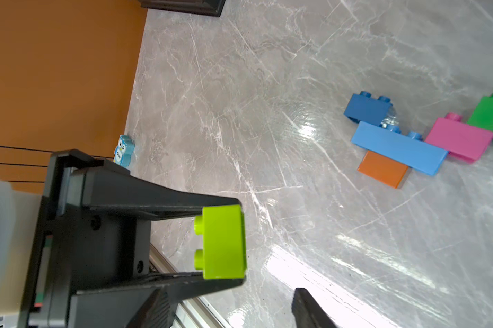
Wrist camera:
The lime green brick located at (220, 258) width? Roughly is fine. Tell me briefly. Just about 2 centimeters.
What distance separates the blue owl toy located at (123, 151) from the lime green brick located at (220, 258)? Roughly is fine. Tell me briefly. Around 50 centimeters.
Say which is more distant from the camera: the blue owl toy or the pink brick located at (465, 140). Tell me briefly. That's the blue owl toy.
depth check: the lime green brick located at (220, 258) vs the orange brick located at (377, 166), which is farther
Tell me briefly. My answer is the orange brick.
